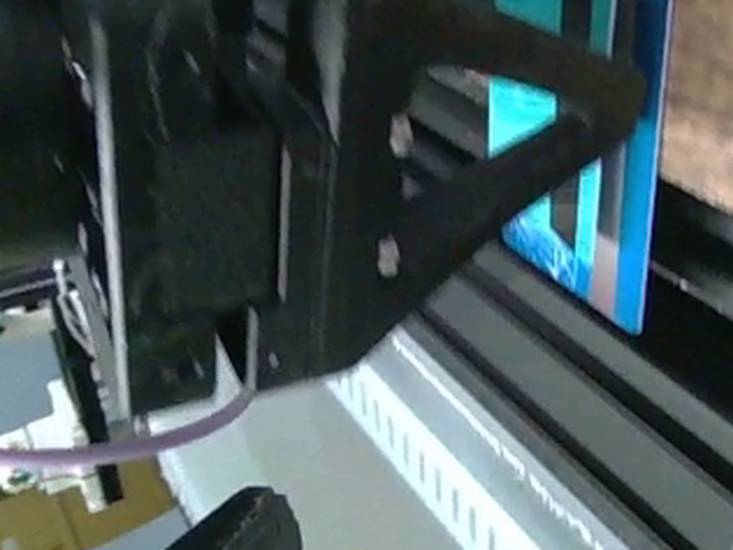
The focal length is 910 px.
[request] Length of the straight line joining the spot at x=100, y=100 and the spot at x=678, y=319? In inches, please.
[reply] 5.5 inches
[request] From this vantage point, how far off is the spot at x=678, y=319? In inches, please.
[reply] 7.9 inches
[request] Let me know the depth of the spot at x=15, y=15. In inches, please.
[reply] 5.0 inches
